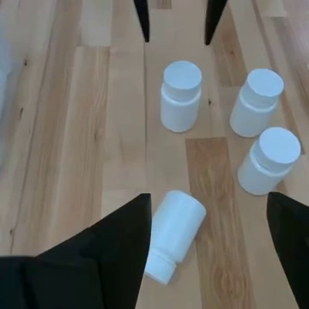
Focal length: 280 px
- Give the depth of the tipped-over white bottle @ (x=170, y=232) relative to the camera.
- 0.222 metres
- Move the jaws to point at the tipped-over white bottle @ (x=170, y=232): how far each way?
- 0.024 metres to the left, 0.076 metres down
